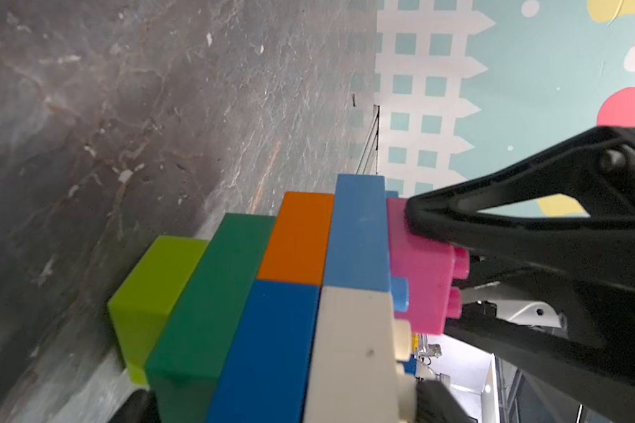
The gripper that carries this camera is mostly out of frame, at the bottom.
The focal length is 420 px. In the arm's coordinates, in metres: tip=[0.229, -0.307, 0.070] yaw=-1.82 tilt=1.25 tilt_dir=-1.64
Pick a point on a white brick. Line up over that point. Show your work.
White brick: at (349, 396)
Where the gripper would land: (204, 392)
Gap right in the picture ~ -0.001 m
Gap up in the picture ~ 0.010 m
Picture right, in the arm's axes = (cos(yaw), sin(yaw)) = (cos(-1.82), sin(-1.82)) = (-0.247, -0.969)
Picture up, in the arm's axes = (-sin(yaw), cos(yaw)) = (0.969, -0.247)
Move = gap right * picture right + gap up * picture up = -0.001 * (-0.247, -0.969) + 0.010 * (0.969, -0.247) = (0.010, -0.002) m
Goal = tip + move = (0.229, -0.307) + (0.010, -0.002) = (0.239, -0.309) m
Distance to move = sqrt(0.010**2 + (-0.002)**2) = 0.010 m
Lined up already (within 0.02 m)? 0.010 < 0.02, so yes
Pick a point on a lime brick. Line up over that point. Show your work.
Lime brick: at (151, 294)
Where the gripper would land: (204, 392)
Gap right in the picture ~ 0.017 m (as if seen from straight overhead; perspective puts the point's pixel left of the landing spot)
Gap up in the picture ~ 0.011 m
Picture right, in the arm's axes = (cos(yaw), sin(yaw)) = (cos(-1.82), sin(-1.82)) = (-0.247, -0.969)
Picture up, in the arm's axes = (-sin(yaw), cos(yaw)) = (0.969, -0.247)
Move = gap right * picture right + gap up * picture up = 0.017 * (-0.247, -0.969) + 0.011 * (0.969, -0.247) = (0.006, -0.019) m
Goal = tip + move = (0.229, -0.307) + (0.006, -0.019) = (0.235, -0.326) m
Distance to move = sqrt(0.006**2 + (-0.019)**2) = 0.01992 m
Lined up already (within 0.02 m)? 0.01992 < 0.02, so yes
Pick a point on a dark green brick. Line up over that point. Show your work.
Dark green brick: at (207, 306)
Where the gripper would land: (204, 392)
Gap right in the picture ~ 0.016 m
Gap up in the picture ~ 0.011 m
Picture right, in the arm's axes = (cos(yaw), sin(yaw)) = (cos(-1.82), sin(-1.82)) = (-0.247, -0.969)
Picture up, in the arm's axes = (-sin(yaw), cos(yaw)) = (0.969, -0.247)
Move = gap right * picture right + gap up * picture up = 0.016 * (-0.247, -0.969) + 0.011 * (0.969, -0.247) = (0.007, -0.018) m
Goal = tip + move = (0.229, -0.307) + (0.007, -0.018) = (0.236, -0.325) m
Distance to move = sqrt(0.007**2 + (-0.018)**2) = 0.019 m
Lined up already (within 0.02 m)? 0.019 < 0.02, so yes
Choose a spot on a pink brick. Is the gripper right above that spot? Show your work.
Pink brick: at (422, 274)
Where the gripper would land: (204, 392)
Gap right in the picture ~ 0.064 m
Gap up in the picture ~ 0.005 m
Picture right, in the arm's axes = (cos(yaw), sin(yaw)) = (cos(-1.82), sin(-1.82)) = (-0.247, -0.969)
Picture up, in the arm's axes = (-sin(yaw), cos(yaw)) = (0.969, -0.247)
Move = gap right * picture right + gap up * picture up = 0.064 * (-0.247, -0.969) + 0.005 * (0.969, -0.247) = (-0.011, -0.063) m
Goal = tip + move = (0.229, -0.307) + (-0.011, -0.063) = (0.218, -0.370) m
Distance to move = sqrt((-0.011)**2 + (-0.063)**2) = 0.064 m
Lined up (within 0.02 m)? 0.064 >= 0.02, so no
